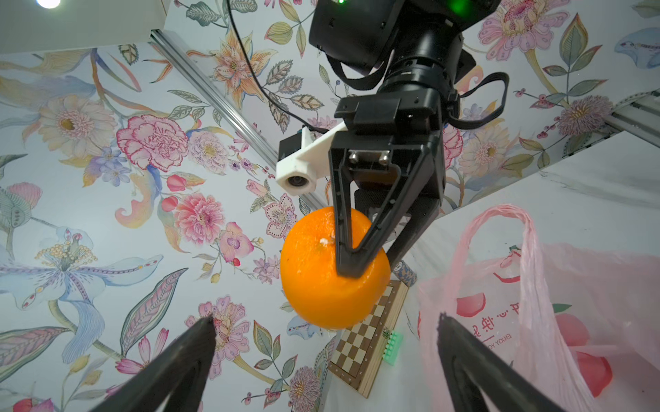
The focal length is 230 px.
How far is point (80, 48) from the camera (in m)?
0.56
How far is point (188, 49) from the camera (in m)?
0.72
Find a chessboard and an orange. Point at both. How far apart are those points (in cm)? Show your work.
Chessboard: at (356, 358), depth: about 51.0 cm
Orange: at (333, 301), depth: about 13.9 cm
Offset in the image plane: about 27.6 cm
Depth offset = 51.0 - 13.9 = 37.1 cm
Distance = sqrt(offset in the image plane^2 + depth offset^2) = sqrt(27.6^2 + 37.1^2) = 46.2 cm
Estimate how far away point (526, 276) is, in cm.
16.6
